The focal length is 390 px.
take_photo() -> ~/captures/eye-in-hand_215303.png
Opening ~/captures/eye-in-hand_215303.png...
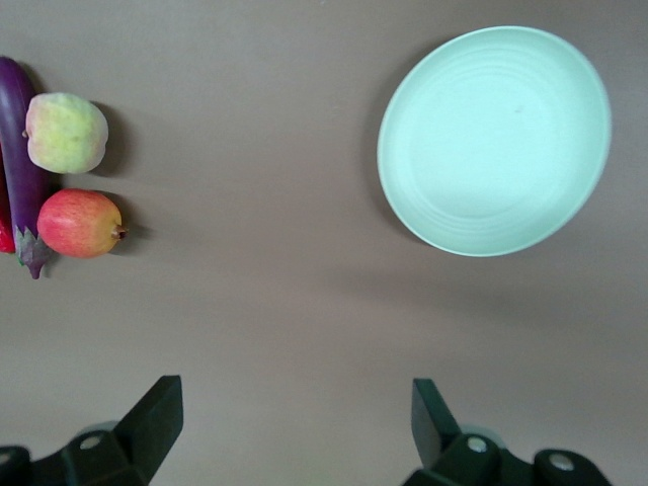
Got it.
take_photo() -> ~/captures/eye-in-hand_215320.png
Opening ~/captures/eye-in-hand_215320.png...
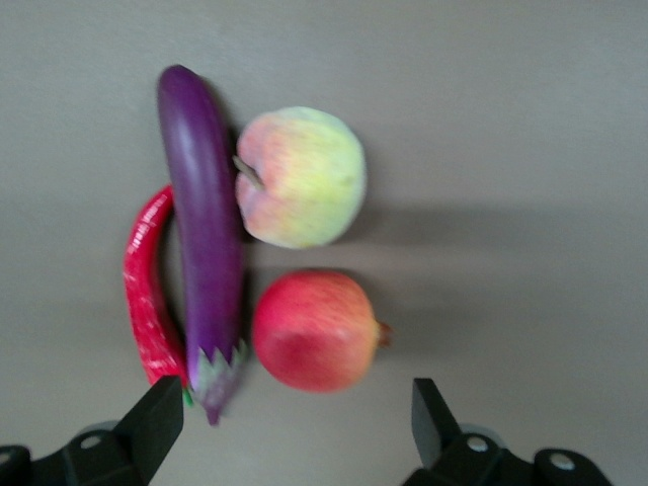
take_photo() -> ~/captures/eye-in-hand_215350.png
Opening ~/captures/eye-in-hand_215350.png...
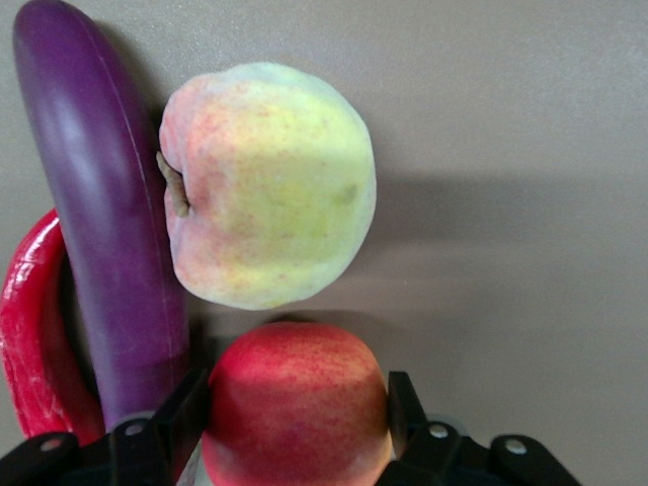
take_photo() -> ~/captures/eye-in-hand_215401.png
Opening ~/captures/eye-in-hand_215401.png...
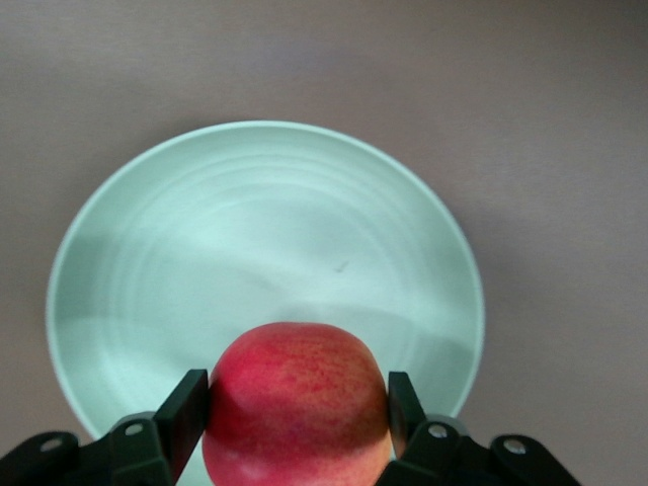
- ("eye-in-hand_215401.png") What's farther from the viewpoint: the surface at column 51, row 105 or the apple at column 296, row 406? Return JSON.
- {"value": "surface at column 51, row 105"}
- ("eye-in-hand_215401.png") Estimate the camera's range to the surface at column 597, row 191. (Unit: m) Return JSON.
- {"value_m": 0.223}
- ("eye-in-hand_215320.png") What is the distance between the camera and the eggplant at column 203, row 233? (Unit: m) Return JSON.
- {"value_m": 0.236}
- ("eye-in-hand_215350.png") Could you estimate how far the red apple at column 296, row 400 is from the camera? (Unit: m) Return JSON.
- {"value_m": 0.131}
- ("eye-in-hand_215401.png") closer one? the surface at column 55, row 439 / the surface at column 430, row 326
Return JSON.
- {"value": "surface at column 55, row 439"}
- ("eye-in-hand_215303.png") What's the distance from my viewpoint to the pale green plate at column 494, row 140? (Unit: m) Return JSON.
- {"value_m": 0.407}
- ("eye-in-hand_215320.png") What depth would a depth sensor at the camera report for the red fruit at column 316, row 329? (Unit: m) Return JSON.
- {"value_m": 0.220}
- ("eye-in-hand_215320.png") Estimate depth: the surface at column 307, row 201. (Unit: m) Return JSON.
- {"value_m": 0.199}
